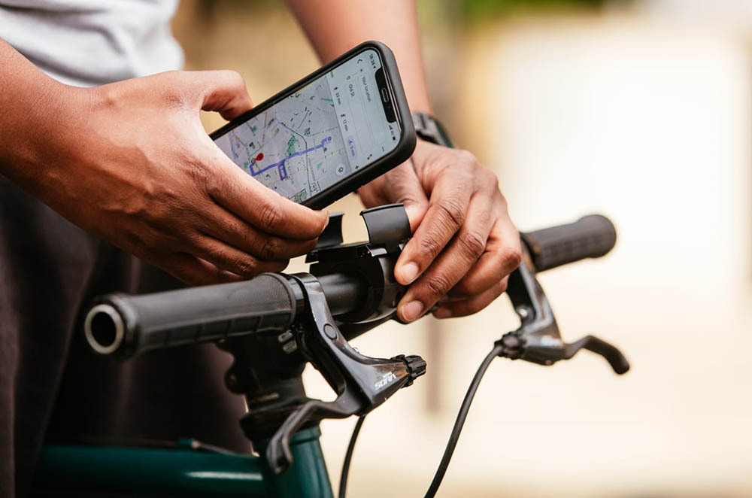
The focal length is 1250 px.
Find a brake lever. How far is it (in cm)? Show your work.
Location: (337, 372)
Edges: (278, 473), (347, 342)
Size in the image = sqrt((347 - 278)^2 + (473 - 342)^2) = 148 px
Physical size: about 8.3 cm
Depth = focal length * physical size / size in the image = 1250 * 8.3 / 148 = 70.1 cm
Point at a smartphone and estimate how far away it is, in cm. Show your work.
Location: (325, 129)
Edges: (241, 168), (404, 92)
Size in the image = sqrt((404 - 241)^2 + (168 - 92)^2) = 180 px
Physical size: about 11.8 cm
Depth = focal length * physical size / size in the image = 1250 * 11.8 / 180 = 81.9 cm
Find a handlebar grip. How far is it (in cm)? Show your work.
Location: (189, 315)
Edges: (84, 330), (296, 299)
Size in the image = sqrt((296 - 84)^2 + (330 - 299)^2) = 214 px
Physical size: about 10.7 cm
Depth = focal length * physical size / size in the image = 1250 * 10.7 / 214 = 62.5 cm
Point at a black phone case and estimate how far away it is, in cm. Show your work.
Location: (371, 168)
Edges: (212, 139), (409, 109)
Size in the image = sqrt((409 - 212)^2 + (139 - 109)^2) = 199 px
Physical size: about 12.7 cm
Depth = focal length * physical size / size in the image = 1250 * 12.7 / 199 = 79.8 cm
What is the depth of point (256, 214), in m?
0.753
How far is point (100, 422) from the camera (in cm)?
99.2
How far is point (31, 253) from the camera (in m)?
0.897
